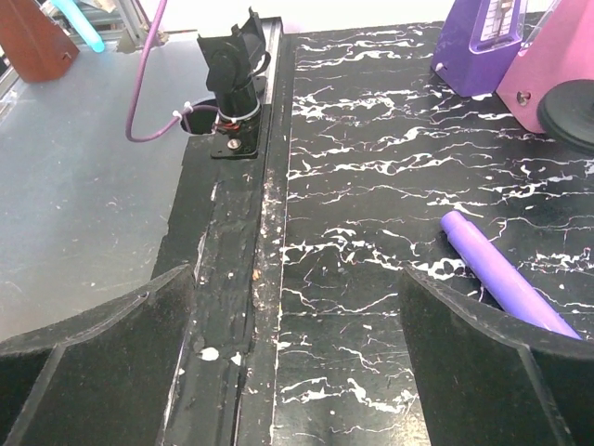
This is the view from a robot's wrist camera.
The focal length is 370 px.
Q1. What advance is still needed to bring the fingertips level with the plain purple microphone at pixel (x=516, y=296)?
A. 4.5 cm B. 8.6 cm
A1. B. 8.6 cm

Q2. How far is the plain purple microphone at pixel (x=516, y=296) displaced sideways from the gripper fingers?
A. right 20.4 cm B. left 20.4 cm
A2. A. right 20.4 cm

